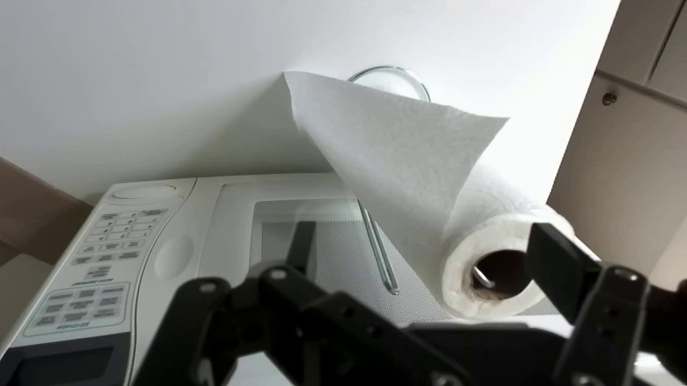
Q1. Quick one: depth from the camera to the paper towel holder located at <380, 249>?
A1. about 378 millimetres

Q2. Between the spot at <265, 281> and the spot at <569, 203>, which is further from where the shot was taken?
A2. the spot at <569, 203>

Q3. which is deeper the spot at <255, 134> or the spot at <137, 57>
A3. the spot at <255, 134>

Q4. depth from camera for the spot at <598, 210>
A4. about 928 millimetres

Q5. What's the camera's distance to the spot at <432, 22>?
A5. about 437 millimetres

